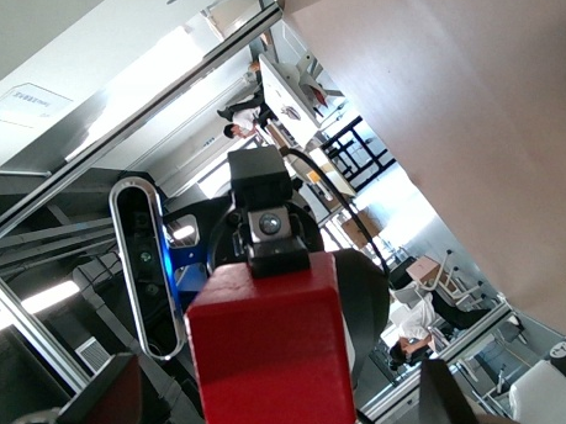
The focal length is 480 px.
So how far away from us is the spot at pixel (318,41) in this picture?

It's roughly 122.5 centimeters from the lens.

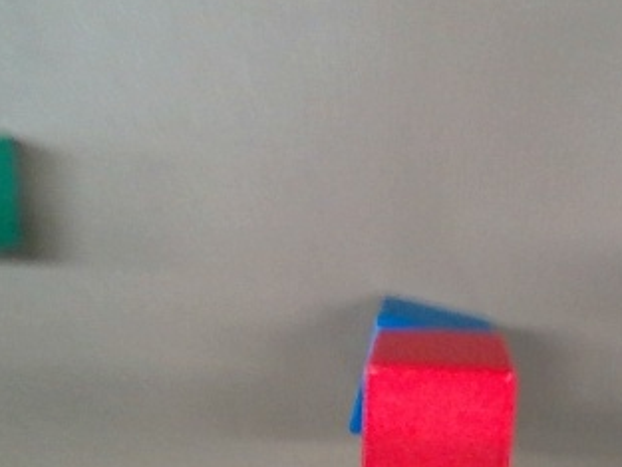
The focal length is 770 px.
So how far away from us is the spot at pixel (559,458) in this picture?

It's roughly 34.3 centimeters from the lens.

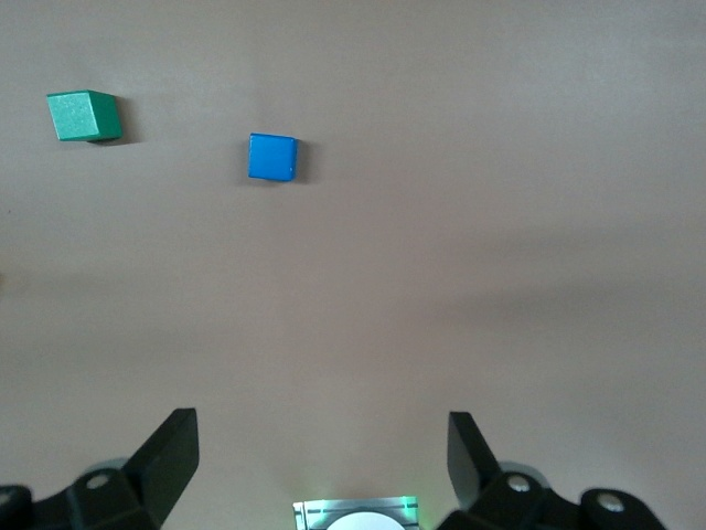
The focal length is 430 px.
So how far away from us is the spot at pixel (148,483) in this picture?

It's roughly 11.4 centimeters from the lens.

